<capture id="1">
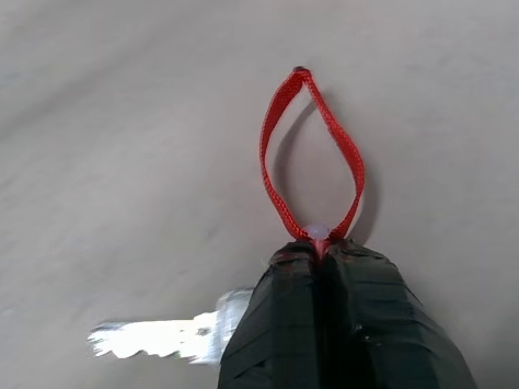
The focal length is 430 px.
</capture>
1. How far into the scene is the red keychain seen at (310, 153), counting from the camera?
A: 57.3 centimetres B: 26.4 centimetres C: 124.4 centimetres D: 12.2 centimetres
D
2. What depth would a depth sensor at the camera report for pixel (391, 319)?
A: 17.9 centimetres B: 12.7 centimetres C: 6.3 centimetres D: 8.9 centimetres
C
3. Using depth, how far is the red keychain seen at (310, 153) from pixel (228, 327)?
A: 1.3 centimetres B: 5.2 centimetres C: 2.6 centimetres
B
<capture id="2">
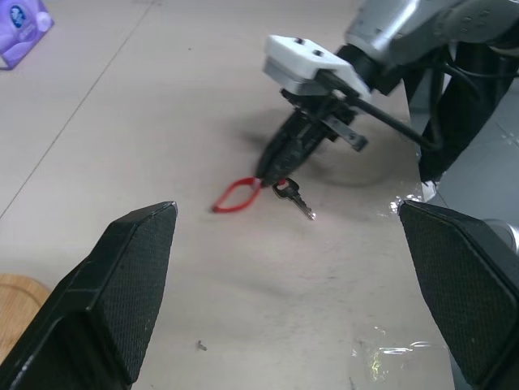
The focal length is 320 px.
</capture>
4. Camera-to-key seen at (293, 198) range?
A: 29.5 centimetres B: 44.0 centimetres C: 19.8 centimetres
A
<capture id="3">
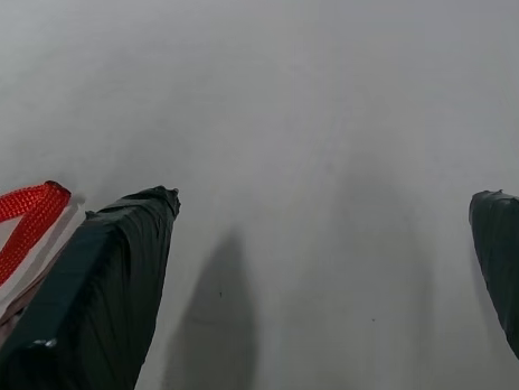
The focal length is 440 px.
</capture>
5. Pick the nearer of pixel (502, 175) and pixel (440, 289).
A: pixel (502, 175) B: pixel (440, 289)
B
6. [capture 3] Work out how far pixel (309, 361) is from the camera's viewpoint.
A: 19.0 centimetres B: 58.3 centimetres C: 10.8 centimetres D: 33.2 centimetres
C
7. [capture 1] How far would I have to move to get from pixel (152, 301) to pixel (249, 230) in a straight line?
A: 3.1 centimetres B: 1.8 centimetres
A
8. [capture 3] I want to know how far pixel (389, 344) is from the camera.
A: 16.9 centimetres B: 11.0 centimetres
B
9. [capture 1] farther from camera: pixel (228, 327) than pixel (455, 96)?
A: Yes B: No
B
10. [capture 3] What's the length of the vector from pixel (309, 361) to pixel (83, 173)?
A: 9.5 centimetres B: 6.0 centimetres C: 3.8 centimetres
A
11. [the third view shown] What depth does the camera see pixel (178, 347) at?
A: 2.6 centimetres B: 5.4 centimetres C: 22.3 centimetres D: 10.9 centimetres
D
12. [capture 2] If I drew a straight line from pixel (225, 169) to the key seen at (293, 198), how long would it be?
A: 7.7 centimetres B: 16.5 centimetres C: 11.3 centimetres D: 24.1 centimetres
A
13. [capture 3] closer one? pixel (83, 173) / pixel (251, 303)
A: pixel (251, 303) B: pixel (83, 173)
A
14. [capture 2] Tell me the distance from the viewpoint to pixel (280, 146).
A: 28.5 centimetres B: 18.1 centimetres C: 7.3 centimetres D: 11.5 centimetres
A
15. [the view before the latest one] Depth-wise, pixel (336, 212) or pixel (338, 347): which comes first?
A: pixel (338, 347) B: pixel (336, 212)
A
